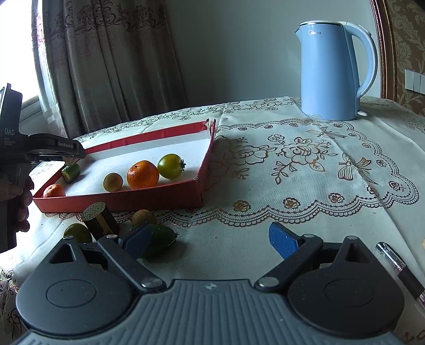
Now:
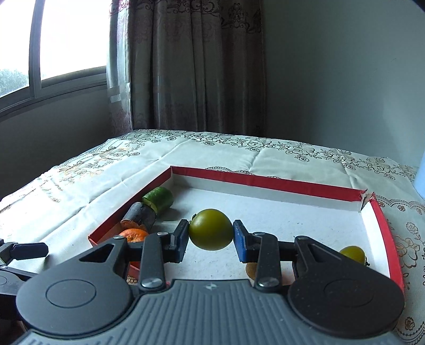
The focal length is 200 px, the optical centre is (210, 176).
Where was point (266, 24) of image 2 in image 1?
[170, 15]
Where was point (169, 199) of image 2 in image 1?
[77, 168]
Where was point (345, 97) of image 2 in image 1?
[250, 58]
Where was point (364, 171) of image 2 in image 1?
[242, 111]
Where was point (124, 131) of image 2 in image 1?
hidden
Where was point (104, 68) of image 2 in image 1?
[37, 96]
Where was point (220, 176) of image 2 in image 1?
[108, 145]
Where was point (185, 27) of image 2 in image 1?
[93, 43]
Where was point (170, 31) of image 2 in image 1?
[81, 50]
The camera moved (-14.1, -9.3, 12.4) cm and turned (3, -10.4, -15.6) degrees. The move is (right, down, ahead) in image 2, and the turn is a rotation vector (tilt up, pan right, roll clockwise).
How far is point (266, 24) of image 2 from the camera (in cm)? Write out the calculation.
Match in image 1: (170, 15)
Lens distortion: too large to triangulate
Depth ≈ 93.9 cm
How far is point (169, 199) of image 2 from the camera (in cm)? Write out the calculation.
Match in image 1: (77, 168)
Lens distortion: too large to triangulate
Depth ≈ 26.3 cm
